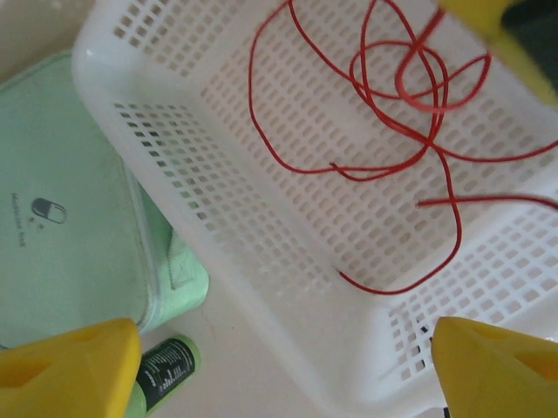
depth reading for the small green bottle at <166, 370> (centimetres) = 31.9
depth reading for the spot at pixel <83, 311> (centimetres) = 29.7
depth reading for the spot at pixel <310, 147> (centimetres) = 30.1
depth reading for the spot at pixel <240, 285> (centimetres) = 22.7
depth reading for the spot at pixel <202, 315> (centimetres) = 36.1
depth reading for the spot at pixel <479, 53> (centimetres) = 24.4
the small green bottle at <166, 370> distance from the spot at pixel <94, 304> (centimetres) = 9.1
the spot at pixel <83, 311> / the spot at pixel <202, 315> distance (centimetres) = 11.3
